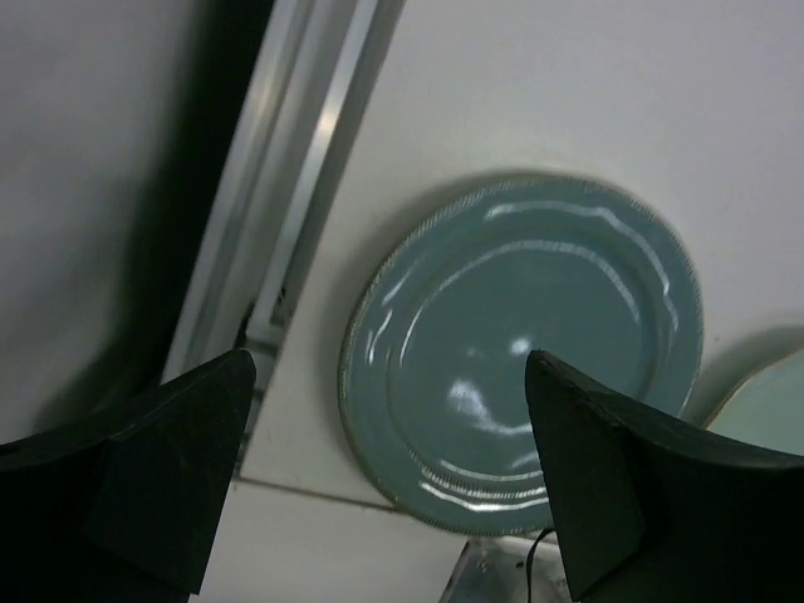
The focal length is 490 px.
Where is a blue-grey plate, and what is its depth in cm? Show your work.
Pixel: (557, 264)
Edges: (369, 476), (660, 221)
Span in the image = sqrt((660 - 369)^2 + (476 - 221)^2) = 387 px
Physical span ≈ 22.2 cm
Distance = focal length * physical span / span in the image = 490 * 22.2 / 387 = 28.1 cm
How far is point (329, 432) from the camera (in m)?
0.29
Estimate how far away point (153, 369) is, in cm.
29.4
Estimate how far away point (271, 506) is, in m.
0.29
